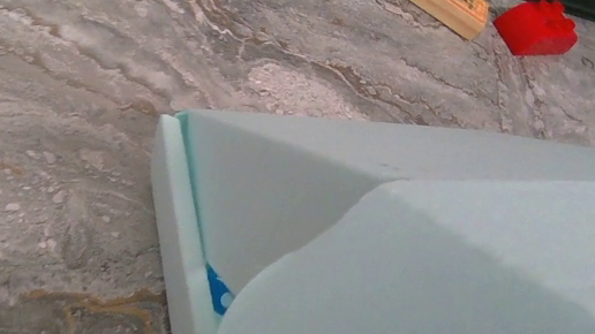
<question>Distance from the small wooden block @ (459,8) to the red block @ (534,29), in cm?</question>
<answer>From the red block @ (534,29) to the small wooden block @ (459,8) it is 7 cm.</answer>
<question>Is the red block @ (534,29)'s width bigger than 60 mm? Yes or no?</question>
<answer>No</answer>
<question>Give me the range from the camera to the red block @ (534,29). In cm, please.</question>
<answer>In this image, the depth of the red block @ (534,29) is roughly 31 cm.</answer>
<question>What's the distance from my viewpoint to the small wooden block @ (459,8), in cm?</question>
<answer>From where the picture was taken, the small wooden block @ (459,8) is about 29 cm away.</answer>
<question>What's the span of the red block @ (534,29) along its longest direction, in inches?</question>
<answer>Tip to tip, the red block @ (534,29) measures about 2 in.</answer>
